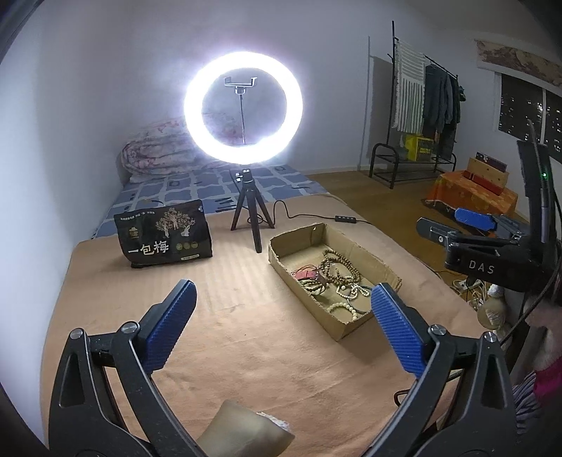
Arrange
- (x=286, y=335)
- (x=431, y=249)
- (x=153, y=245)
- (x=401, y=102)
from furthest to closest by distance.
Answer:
(x=401, y=102) > (x=431, y=249) > (x=153, y=245) > (x=286, y=335)

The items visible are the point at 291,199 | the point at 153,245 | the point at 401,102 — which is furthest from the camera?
the point at 401,102

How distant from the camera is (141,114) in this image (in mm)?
1150

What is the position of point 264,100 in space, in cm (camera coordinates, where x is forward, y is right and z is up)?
(152.7, -14.0, 96.8)

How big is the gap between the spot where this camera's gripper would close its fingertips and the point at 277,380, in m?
0.242

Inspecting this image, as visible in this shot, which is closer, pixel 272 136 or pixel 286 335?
pixel 286 335

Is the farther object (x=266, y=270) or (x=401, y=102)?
(x=401, y=102)

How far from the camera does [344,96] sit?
5.741 feet

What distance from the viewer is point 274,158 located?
1406 mm

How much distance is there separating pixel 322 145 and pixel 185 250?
70.14 inches

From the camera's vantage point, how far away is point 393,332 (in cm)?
8.1

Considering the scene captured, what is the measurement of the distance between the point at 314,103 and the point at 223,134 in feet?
3.351

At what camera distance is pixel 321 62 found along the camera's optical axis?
1494mm

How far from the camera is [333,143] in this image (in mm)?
1982

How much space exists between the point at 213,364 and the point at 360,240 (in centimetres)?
48.0

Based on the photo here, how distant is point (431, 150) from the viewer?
191.3cm

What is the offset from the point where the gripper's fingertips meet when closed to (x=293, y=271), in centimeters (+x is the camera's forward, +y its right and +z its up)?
(33.4, 2.5, -7.3)

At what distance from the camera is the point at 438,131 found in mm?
1667

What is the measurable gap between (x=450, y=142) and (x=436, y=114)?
465 millimetres

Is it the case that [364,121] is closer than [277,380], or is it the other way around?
[277,380]

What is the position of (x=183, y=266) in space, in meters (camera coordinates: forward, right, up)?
(0.474, -0.235, -0.108)

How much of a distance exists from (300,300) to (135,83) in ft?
5.415

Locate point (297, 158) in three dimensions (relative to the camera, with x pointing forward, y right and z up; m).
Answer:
(1.922, 0.141, 0.579)

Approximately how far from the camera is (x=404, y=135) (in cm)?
194.7

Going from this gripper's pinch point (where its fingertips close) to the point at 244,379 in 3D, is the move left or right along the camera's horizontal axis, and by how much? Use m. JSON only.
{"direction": "left", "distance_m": 0.057}

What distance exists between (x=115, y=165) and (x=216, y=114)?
25.18 inches

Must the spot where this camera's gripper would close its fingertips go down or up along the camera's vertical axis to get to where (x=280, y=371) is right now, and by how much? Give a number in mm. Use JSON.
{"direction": "down", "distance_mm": 195}
